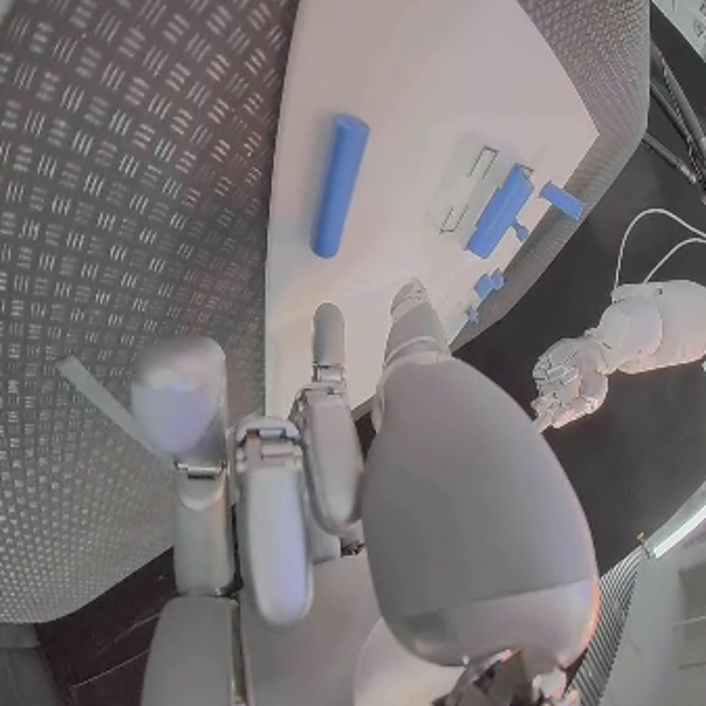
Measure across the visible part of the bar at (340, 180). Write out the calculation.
True size ≈ 5.0 cm
Opposite edges: (325, 258), (353, 118)
Size in pixels = sqrt((353 - 325)^2 + (258 - 118)^2) = 143 px
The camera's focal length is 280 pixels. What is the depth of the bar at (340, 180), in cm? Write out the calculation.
Distance = focal length * true size / size in pixels = 280 * 5.0 / 143 = 9.8 cm
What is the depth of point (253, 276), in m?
0.13
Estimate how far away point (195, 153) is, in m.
0.07
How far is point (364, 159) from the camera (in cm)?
11.0
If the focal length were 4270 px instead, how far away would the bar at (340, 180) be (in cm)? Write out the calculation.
Distance = focal length * true size / size in pixels = 4270 * 5.0 / 143 = 149.3 cm
